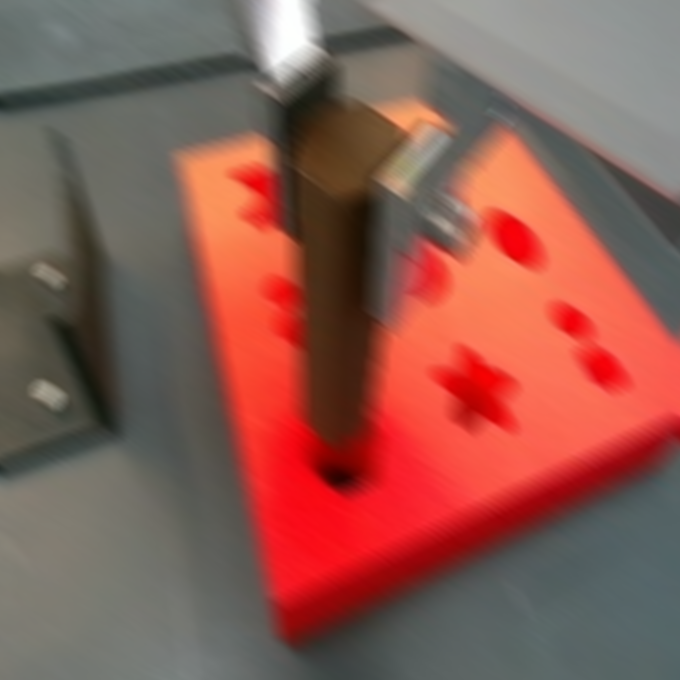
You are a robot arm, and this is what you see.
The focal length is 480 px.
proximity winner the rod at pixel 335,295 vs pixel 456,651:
the rod at pixel 335,295
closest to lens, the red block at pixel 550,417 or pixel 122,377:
the red block at pixel 550,417
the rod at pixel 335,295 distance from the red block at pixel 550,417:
141 millimeters
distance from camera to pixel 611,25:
62 millimeters
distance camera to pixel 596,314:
263 millimeters
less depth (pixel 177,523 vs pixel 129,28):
pixel 177,523
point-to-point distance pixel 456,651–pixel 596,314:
153 millimeters
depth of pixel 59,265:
313 millimeters
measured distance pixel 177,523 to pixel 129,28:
365 millimeters
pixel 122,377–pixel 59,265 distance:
86 millimeters
